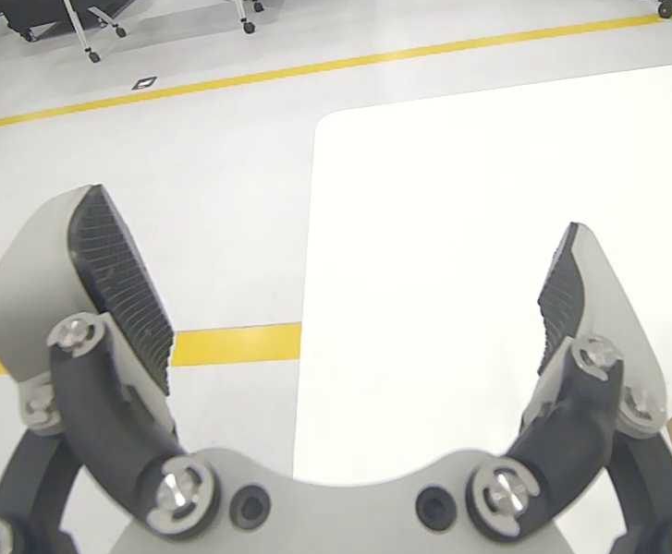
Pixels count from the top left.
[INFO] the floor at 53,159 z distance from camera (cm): 185.8
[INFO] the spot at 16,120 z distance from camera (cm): 216.1
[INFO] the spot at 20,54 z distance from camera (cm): 273.3
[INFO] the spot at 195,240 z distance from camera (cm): 139.8
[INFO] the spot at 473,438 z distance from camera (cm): 27.4
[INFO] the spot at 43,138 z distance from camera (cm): 198.1
